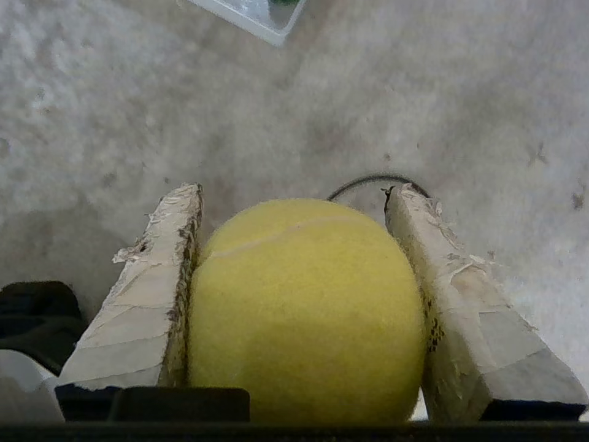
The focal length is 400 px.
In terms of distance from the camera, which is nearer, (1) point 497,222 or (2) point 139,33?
(2) point 139,33

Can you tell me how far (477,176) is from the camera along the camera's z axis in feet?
1.783

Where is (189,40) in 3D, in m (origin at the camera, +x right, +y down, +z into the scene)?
(-0.139, -0.239, 0.511)

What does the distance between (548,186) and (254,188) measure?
1.287 feet

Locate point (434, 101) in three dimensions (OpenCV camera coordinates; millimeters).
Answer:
(181, -156, 531)

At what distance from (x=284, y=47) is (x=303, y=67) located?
3.6 centimetres

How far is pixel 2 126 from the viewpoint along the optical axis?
513mm

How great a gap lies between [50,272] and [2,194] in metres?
0.128

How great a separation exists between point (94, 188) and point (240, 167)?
207 millimetres

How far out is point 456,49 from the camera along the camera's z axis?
525 millimetres

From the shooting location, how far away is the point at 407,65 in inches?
20.66

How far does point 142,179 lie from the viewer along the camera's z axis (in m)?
0.527

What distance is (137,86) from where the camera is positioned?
20.25 inches

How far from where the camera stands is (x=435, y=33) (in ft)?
1.713

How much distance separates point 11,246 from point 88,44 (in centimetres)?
30.4

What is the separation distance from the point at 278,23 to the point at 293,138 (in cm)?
14.8

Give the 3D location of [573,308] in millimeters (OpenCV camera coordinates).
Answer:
(385, 121, 574)

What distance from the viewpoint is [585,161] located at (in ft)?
1.806

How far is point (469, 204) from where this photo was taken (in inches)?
21.51
